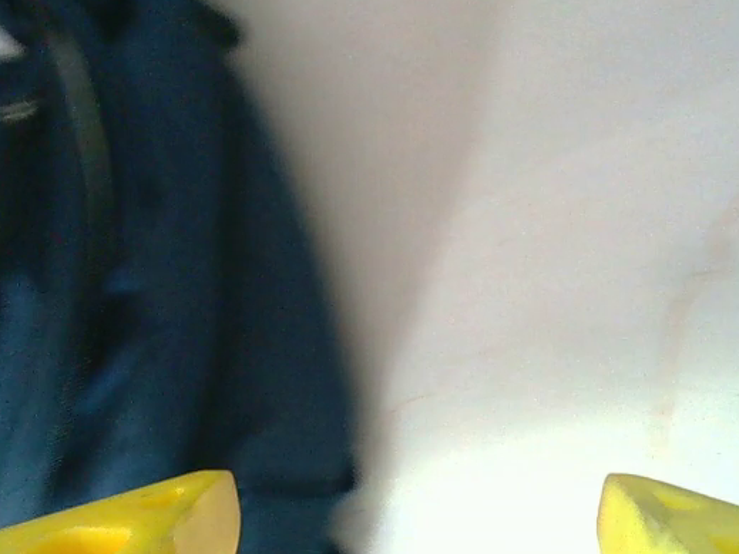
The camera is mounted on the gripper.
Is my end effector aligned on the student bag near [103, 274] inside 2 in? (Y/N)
N

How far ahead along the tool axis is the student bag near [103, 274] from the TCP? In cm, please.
10.6 cm

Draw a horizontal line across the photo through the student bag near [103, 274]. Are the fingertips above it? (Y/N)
N

